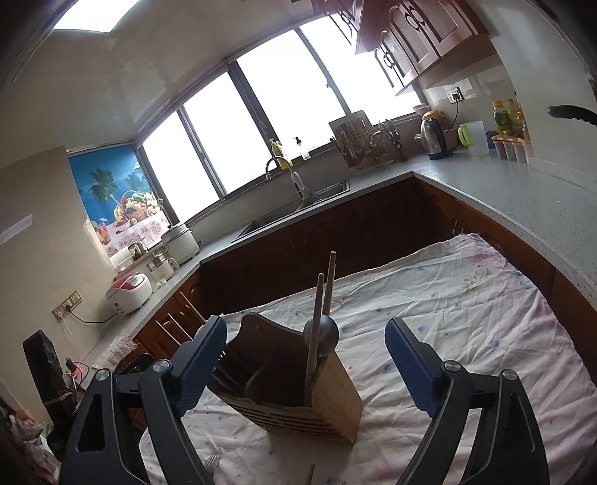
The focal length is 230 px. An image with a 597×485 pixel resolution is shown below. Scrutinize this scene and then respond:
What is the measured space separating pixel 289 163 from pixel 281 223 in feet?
1.85

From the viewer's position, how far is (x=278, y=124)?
152.3 cm

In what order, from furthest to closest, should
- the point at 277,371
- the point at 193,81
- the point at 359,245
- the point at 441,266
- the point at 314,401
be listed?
1. the point at 193,81
2. the point at 359,245
3. the point at 441,266
4. the point at 277,371
5. the point at 314,401

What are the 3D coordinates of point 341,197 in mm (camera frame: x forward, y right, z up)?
(1055, 183, 271)

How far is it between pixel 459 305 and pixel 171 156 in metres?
2.31

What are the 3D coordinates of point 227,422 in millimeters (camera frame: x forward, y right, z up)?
(282, -121, -270)

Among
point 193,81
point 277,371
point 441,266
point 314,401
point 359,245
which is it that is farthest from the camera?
point 193,81

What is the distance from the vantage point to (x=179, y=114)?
1.55m

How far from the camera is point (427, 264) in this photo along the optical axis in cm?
40.2

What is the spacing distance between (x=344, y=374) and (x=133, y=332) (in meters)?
1.03

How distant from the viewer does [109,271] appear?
1159 millimetres

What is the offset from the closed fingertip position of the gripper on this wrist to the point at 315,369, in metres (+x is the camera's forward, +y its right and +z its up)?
(0.045, 0.009, -0.059)

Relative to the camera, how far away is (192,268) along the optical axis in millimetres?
1292

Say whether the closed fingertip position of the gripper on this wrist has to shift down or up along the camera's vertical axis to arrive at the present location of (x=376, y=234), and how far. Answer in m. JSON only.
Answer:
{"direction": "up", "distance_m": 0.136}

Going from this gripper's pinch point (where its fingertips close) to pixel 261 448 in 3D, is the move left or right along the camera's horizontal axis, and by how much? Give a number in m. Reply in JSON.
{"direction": "left", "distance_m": 0.057}

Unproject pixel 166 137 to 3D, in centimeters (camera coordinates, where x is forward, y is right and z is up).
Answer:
(167.4, -128.3, 110.8)

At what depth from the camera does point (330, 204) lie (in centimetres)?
107.7

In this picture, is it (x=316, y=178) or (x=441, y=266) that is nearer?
(x=441, y=266)

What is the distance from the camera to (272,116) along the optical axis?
150.2cm

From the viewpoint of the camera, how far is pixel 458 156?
32.17 inches

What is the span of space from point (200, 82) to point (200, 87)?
0.190 ft

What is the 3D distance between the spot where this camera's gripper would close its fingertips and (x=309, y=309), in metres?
0.34

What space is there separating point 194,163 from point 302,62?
1.25m

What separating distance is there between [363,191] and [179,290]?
3.641ft

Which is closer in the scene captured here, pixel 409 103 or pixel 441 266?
pixel 441 266

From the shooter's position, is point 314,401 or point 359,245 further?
point 359,245

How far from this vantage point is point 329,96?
138.1 cm
